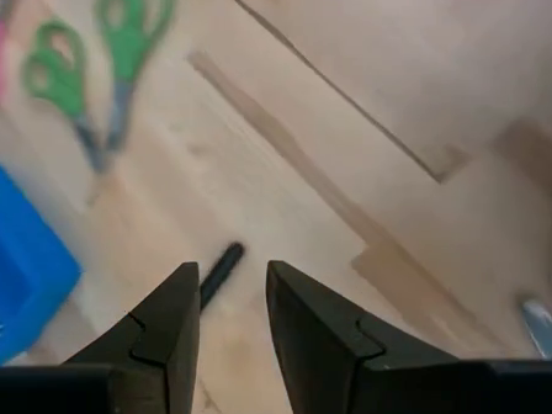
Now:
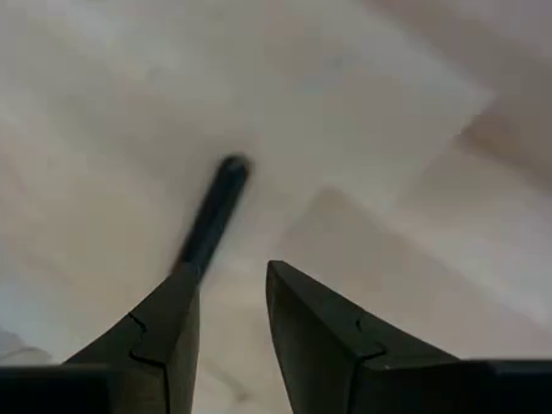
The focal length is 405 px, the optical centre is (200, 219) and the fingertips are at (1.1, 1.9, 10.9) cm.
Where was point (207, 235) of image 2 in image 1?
[212, 279]
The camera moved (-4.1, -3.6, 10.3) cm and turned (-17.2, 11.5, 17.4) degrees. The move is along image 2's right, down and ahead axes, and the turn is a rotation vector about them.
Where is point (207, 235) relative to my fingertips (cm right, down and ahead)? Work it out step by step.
Match in image 1: (212, 279)
Lens distortion: small
With the camera's turn undone = (212, 279) rotated by (17.2, -11.5, -17.4) degrees = (130, 164)
Parallax in x = 130 - 207 = -77 px
Pixels from centre = 130 - 200 = -70 px
Depth = (focal length * move right - pixels from centre * move ahead) / parallax = (405 * (-4.1) - (-70) * 10.3) / (-77) = (-1660.5 - (-721)) / (-77) = -939.5 / (-77) = 12.2 cm
Right of the camera = (x - centre x) * depth / focal length = (207 - 200) * 12.2 / 405 = 0.2 cm
Down from the camera = (y - centre y) * depth / focal length = (235 - 219) * 12.2 / 405 = 0.5 cm
Offset = (right, down, depth) - fingertips = (0.2, 0.5, 12.2) - (1.1, 1.9, 10.9) = (-0.9, -1.4, 1.3) cm
If I closed now, would that point be between the fingertips? no
